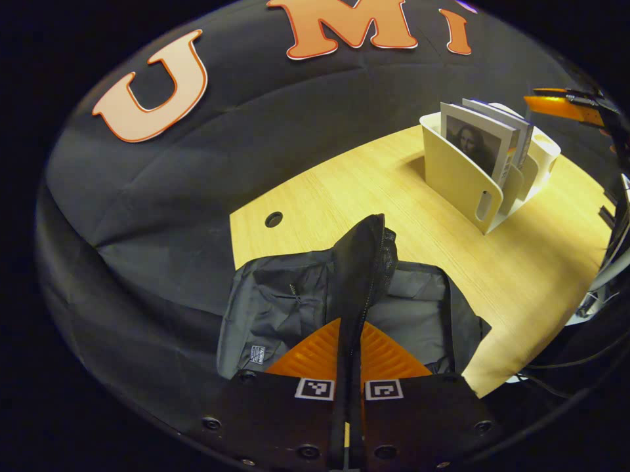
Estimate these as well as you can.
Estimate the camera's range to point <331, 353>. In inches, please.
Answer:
3.6 inches
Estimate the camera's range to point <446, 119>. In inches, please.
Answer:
11.8 inches
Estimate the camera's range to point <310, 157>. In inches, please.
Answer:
24.6 inches
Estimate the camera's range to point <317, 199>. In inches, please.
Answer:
23.1 inches
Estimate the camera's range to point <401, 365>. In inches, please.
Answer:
3.0 inches
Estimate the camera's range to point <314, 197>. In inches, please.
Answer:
23.5 inches
